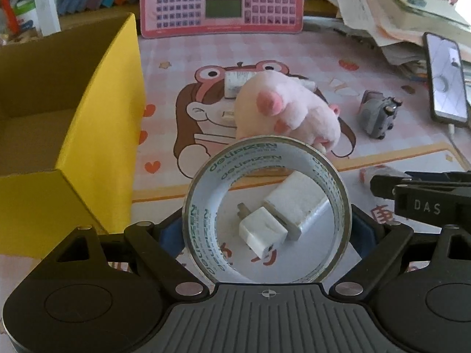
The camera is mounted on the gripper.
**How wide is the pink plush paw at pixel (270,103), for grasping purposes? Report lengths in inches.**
about 0.9 in

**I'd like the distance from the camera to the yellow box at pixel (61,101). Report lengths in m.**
about 0.280 m

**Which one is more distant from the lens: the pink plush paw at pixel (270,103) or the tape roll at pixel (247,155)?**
the pink plush paw

